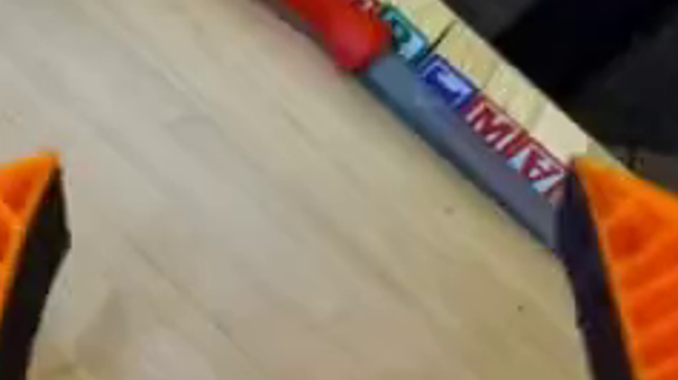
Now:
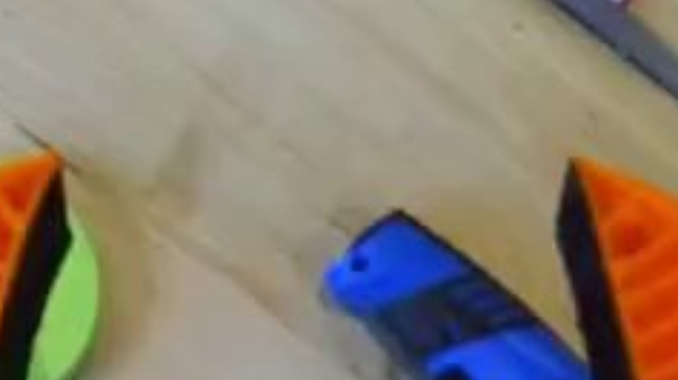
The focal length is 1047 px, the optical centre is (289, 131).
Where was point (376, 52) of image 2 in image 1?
[310, 229]
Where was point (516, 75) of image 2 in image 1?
[447, 261]
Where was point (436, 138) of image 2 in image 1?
[370, 323]
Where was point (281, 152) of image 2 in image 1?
[211, 330]
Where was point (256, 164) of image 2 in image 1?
[184, 342]
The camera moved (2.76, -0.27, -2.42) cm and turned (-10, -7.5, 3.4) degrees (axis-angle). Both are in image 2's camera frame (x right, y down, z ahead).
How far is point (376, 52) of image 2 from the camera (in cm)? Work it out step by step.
Same point in image 1: (310, 229)
Lens distortion: small
Corrected for the turn = (310, 229) rotated by (10, 7.5, -3.4) degrees = (449, 40)
Parallax in x = 449 - 376 = 73 px
Pixels from centre = 449 - 289 = 160 px
Depth = (focal length * move right - pixels from centre * move ahead) / parallax = (1047 * 2.76 - 160 * (-2.42)) / 73 = (2889.72 - (-387.2)) / 73 = 3276.92 / 73 = 44.9 cm
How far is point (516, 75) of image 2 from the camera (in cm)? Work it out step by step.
Same point in image 1: (447, 261)
Lens distortion: small
Corrected for the turn = (447, 261) rotated by (10, 7.5, -3.4) degrees = (592, 65)
Parallax in x = 592 - 516 = 76 px
Pixels from centre = 592 - 289 = 303 px
Depth = (focal length * move right - pixels from centre * move ahead) / parallax = (1047 * 2.76 - 303 * (-2.42)) / 76 = (2889.72 - (-733.26)) / 76 = 3622.98 / 76 = 47.7 cm
